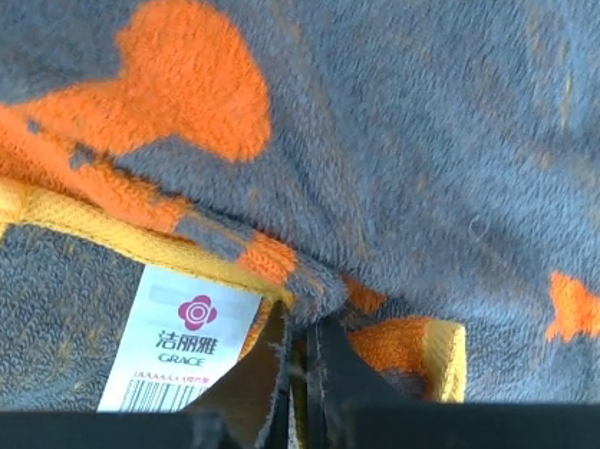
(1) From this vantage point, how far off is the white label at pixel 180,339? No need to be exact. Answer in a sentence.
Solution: I'd say 140 millimetres.
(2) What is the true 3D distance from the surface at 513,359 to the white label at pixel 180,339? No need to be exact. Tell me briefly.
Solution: Estimated: 96 millimetres.
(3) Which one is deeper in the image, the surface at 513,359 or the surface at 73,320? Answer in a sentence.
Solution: The surface at 513,359 is further.
